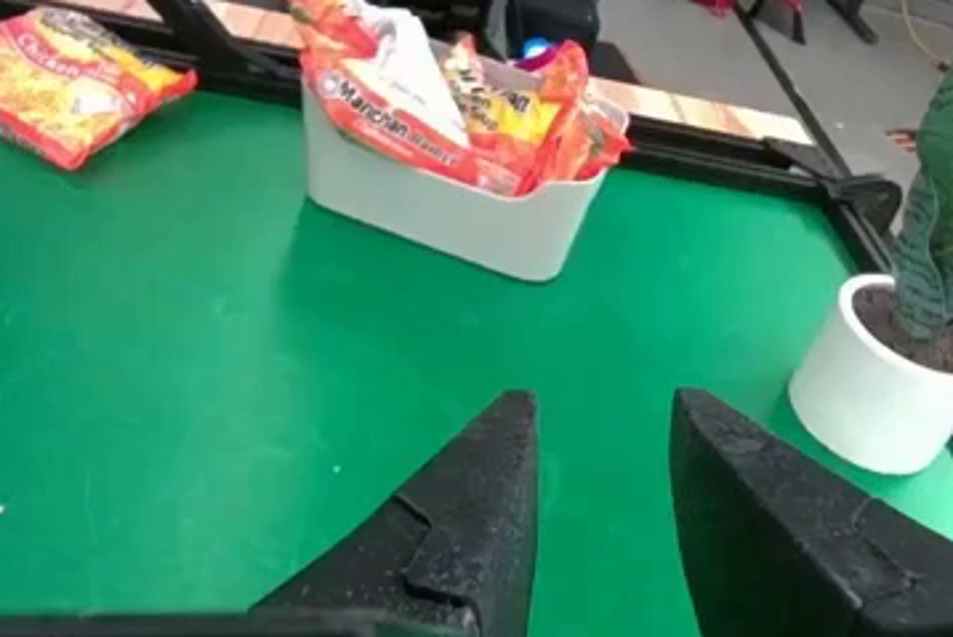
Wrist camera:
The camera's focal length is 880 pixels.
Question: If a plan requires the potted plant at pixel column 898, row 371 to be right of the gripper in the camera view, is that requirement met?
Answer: yes

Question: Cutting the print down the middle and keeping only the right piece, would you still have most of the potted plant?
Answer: yes

